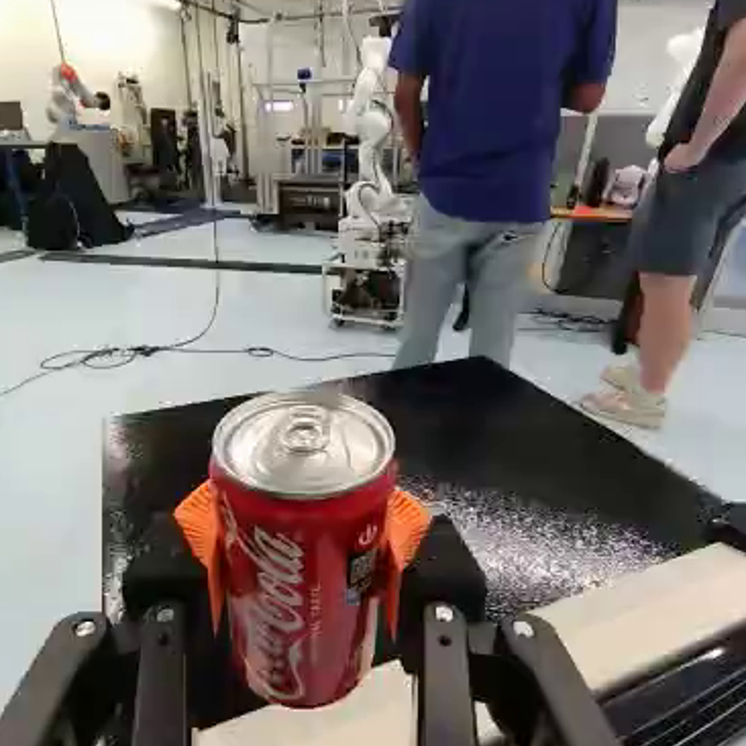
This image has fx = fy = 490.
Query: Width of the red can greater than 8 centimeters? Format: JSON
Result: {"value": false}
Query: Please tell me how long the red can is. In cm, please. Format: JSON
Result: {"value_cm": 11.3}
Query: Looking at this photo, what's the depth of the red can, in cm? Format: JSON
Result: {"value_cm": 15.2}
